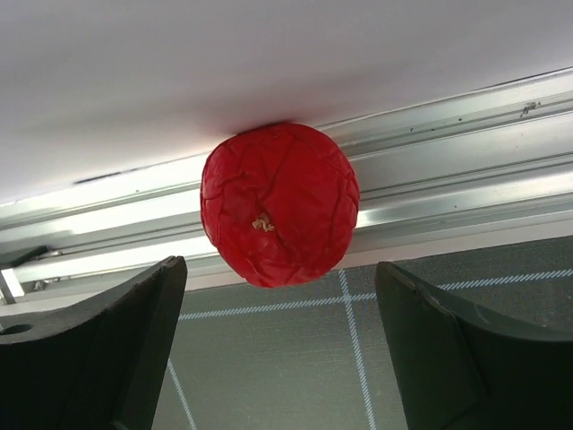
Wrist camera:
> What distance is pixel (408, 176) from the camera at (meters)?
Depth: 0.170 m.
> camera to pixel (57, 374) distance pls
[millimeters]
Somewhere near 60 mm.
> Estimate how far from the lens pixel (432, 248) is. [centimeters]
Roughly 15.6 cm from the viewpoint.
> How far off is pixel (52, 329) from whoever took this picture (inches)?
Approximately 2.7 in.
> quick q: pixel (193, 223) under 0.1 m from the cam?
no
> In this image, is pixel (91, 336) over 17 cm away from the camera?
no
